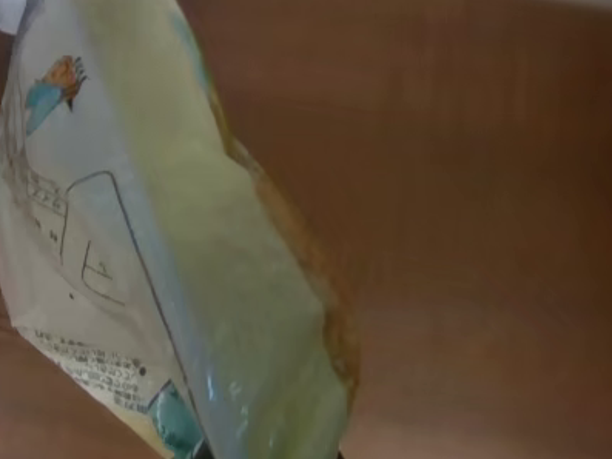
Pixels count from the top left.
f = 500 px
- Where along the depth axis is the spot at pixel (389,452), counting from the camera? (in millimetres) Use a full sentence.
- Measured from the camera, the spot at pixel (389,452) is 412 millimetres away.
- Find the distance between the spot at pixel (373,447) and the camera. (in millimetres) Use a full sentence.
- The camera is separated from the spot at pixel (373,447) by 412 millimetres.
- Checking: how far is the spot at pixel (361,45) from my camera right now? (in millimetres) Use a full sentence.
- The spot at pixel (361,45) has a depth from the camera of 479 millimetres.
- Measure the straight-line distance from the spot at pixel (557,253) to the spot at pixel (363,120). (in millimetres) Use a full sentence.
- The spot at pixel (557,253) and the spot at pixel (363,120) are 205 millimetres apart.
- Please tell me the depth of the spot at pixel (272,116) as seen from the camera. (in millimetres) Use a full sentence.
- Relative to the camera, the spot at pixel (272,116) sits at a depth of 462 millimetres.
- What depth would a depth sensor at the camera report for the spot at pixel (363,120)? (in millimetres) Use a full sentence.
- The spot at pixel (363,120) is at a depth of 465 millimetres.
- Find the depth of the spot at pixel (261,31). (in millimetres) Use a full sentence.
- The camera's distance to the spot at pixel (261,31) comes out to 478 millimetres.
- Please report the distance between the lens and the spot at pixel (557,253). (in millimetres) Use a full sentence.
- The distance between the lens and the spot at pixel (557,253) is 449 millimetres.
